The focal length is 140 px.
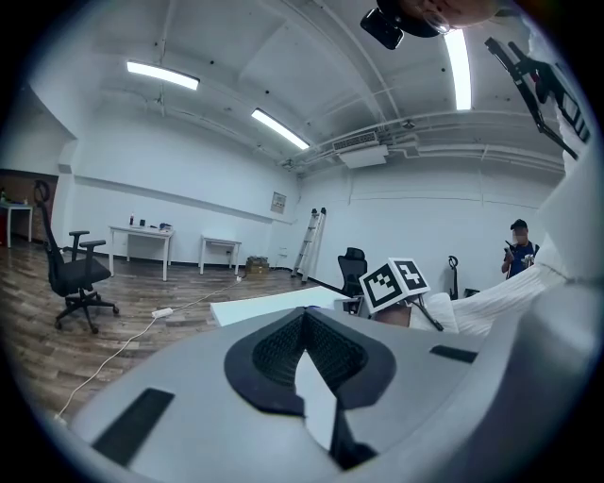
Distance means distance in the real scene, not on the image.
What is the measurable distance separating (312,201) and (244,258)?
92.25 inches

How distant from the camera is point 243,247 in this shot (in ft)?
11.064

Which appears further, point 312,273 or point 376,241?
point 312,273

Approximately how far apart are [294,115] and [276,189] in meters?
1.880

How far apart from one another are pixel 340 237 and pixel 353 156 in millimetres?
1717

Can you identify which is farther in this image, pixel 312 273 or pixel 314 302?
pixel 312 273

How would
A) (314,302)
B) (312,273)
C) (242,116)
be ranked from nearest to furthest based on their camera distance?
1. (314,302)
2. (242,116)
3. (312,273)

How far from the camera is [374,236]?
8.502 feet

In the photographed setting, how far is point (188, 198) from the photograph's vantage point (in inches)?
94.33

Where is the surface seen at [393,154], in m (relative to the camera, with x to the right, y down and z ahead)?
(1.690, -1.638, 2.169)

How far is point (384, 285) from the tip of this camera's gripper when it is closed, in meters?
0.141

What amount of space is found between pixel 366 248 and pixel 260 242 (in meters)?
2.568

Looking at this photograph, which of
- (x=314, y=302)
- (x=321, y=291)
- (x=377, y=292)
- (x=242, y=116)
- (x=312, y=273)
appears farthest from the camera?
(x=312, y=273)

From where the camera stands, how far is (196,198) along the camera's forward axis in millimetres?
2471

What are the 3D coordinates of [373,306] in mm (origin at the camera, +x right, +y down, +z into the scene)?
(107, 99, 194)

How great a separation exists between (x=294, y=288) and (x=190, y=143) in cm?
371.2

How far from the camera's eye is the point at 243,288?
2.273 m

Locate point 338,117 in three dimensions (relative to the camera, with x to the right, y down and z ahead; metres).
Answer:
(0.661, -2.324, 2.130)

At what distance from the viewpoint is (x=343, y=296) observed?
0.686m

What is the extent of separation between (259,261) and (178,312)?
7.513ft

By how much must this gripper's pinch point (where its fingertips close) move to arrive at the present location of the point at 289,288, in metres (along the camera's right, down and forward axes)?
(-0.280, 0.880, 2.624)

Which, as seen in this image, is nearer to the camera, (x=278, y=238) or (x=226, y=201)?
(x=226, y=201)

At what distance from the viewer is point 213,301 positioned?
1607 mm

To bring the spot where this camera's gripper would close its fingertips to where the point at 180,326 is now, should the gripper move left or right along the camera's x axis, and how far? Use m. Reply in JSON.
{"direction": "left", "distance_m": 1.143}

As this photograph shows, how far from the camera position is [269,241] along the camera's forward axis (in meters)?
3.810

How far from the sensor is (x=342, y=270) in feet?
6.170

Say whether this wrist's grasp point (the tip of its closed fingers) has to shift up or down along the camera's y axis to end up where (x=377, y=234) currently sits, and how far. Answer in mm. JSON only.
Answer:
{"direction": "up", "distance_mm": 184}
